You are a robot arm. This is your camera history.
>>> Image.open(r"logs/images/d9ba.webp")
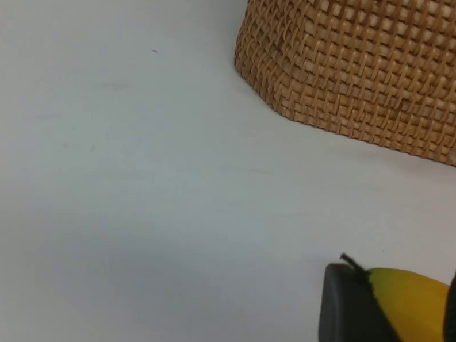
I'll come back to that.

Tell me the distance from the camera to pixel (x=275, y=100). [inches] The range from the camera to pixel (x=275, y=100) is 13.0 inches.
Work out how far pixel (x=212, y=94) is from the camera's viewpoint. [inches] The scene depth at pixel (x=212, y=94) is 13.6 inches.
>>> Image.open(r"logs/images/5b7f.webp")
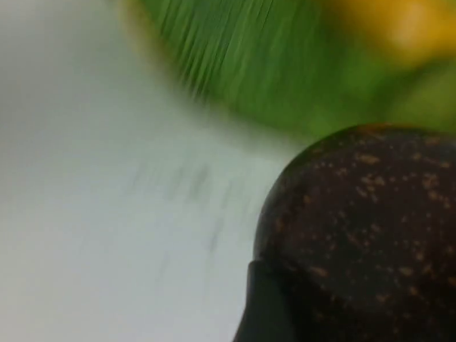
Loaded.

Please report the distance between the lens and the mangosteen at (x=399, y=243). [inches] Looking through the camera, the mangosteen at (x=399, y=243) is about 3.8 inches away.
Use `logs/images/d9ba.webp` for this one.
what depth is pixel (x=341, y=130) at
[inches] The distance from the camera to pixel (x=341, y=130) is 13.0 inches.
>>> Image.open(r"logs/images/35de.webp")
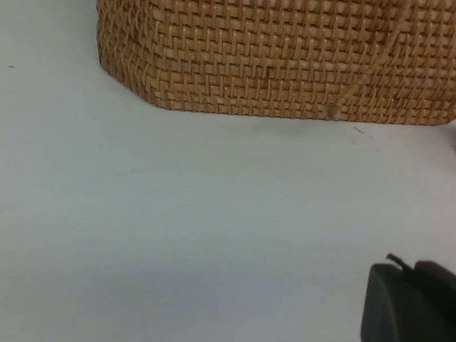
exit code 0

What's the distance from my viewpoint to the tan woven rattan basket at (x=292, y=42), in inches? Looking through the camera, the tan woven rattan basket at (x=292, y=42) is about 11.6 inches away.
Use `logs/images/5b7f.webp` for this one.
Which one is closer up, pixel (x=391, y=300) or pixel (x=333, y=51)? Between pixel (x=391, y=300) and pixel (x=333, y=51), the one that comes first in depth is pixel (x=391, y=300).
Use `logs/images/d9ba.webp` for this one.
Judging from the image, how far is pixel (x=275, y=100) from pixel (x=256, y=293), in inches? Between pixel (x=275, y=100) and pixel (x=256, y=293), the distance is 5.3 inches.
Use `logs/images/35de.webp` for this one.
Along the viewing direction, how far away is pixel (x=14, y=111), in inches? The camera is separated from pixel (x=14, y=111) by 12.2 inches.
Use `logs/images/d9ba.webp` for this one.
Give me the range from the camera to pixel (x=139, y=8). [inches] The camera is separated from pixel (x=139, y=8) by 15.9 inches.
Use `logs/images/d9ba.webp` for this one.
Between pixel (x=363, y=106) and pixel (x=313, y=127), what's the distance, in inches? Between pixel (x=363, y=106) and pixel (x=313, y=127), the distance is 1.5 inches.
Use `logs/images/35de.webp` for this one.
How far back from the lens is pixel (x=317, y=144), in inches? The range from the camera to pixel (x=317, y=144) is 12.8 inches.
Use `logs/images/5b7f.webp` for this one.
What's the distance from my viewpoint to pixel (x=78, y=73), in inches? The estimated depth of pixel (x=78, y=73) from the camera is 9.7 inches.
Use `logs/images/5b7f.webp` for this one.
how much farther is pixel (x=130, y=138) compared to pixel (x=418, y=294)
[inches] Pixel (x=130, y=138) is more remote from the camera than pixel (x=418, y=294) by 6.1 inches.
